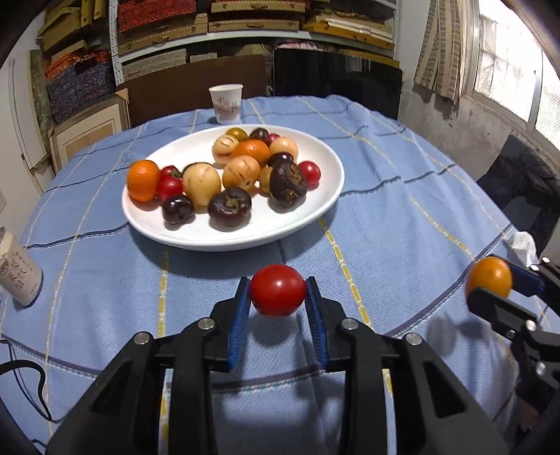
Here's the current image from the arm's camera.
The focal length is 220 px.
From this vantage point, how far off is the paper cup near (226,97) in millimeters? Just the number.
371
open gripper how much for the red tomato near (277,288) in millimeters? Just the number.
30
Is the white plate nearer to the camera than the red tomato near (277,288), or the other way round?
red tomato
In the actual world, the paper cup near (226,97) is how far from the white plate near (263,223) in millimeters? Just the number.
328
